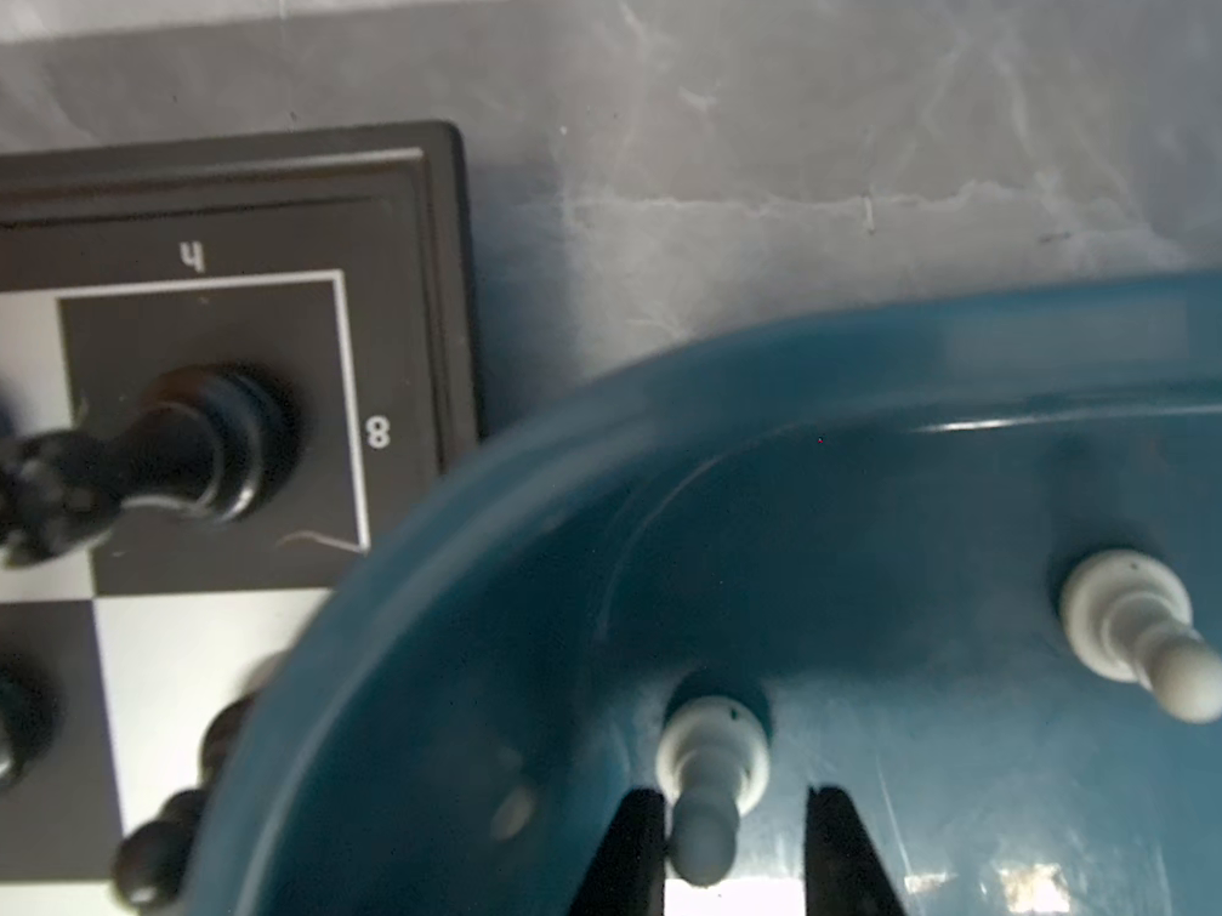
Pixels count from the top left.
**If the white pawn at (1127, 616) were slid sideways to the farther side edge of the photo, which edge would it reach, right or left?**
Left

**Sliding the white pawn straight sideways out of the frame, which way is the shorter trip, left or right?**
Right

